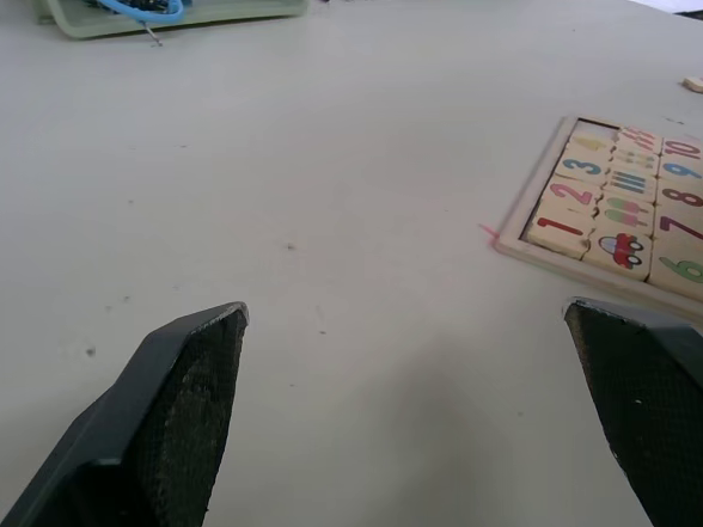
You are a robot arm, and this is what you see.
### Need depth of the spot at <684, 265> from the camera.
Looks like 8.0 inches.

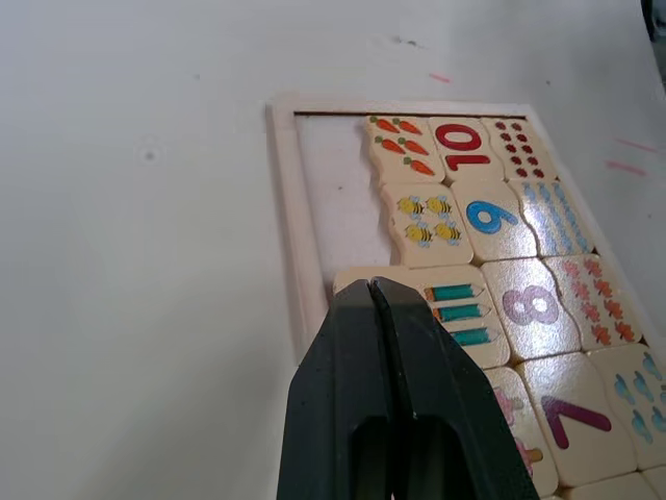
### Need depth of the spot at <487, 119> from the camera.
Looks like 7.5 inches.

